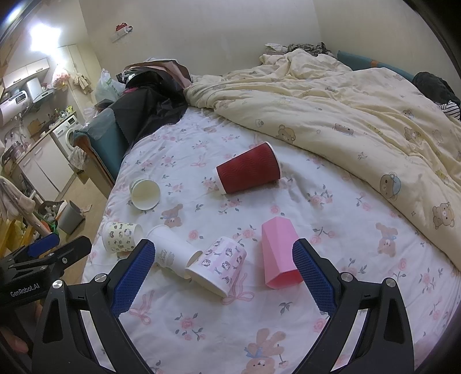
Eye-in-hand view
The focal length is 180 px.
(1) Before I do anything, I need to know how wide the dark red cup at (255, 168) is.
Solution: 7.2 centimetres
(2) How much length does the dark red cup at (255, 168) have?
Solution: 13.1 centimetres
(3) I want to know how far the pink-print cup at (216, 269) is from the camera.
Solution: 21.3 centimetres
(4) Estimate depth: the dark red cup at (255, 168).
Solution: 34.3 centimetres
